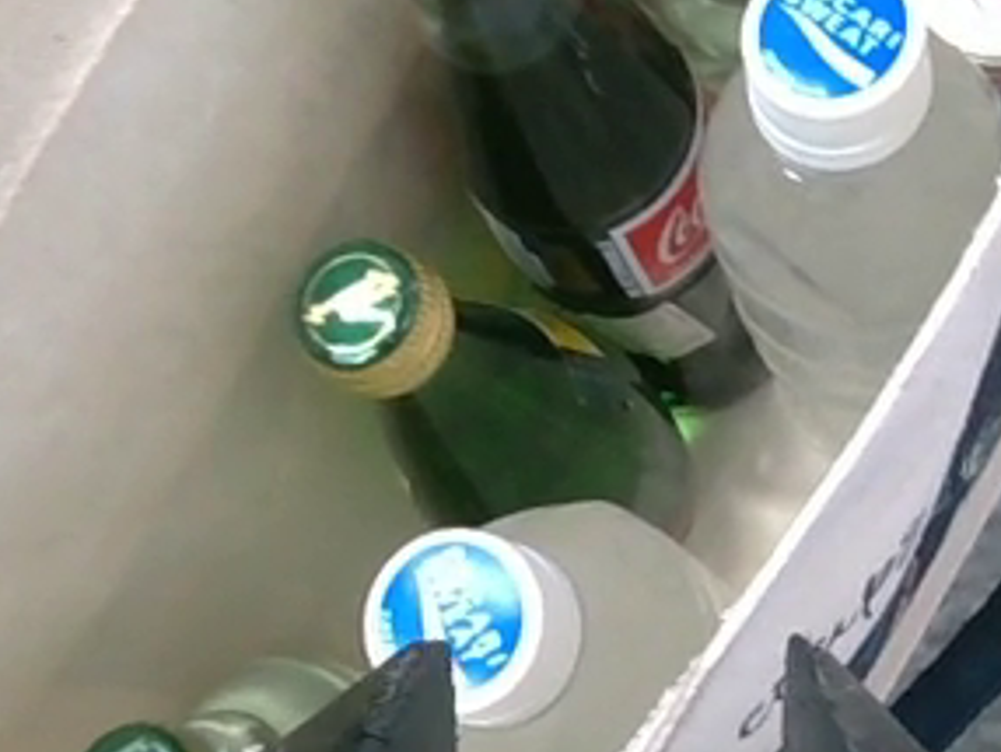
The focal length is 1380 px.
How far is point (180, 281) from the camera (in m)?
0.262
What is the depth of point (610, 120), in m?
0.269
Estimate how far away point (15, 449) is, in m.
0.248
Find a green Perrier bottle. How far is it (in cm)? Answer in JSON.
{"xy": [512, 414], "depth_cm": 30.1}
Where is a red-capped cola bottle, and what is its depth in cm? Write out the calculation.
Position in the image: (575, 99)
Endpoints: (461, 119), (654, 29)
Size in the image = sqrt((654 - 461)**2 + (119 - 29)**2) = 213 px
Physical size ~ 4.2 cm
Distance = focal length * physical size / size in the image = 1380 * 4.2 / 213 = 27.2 cm
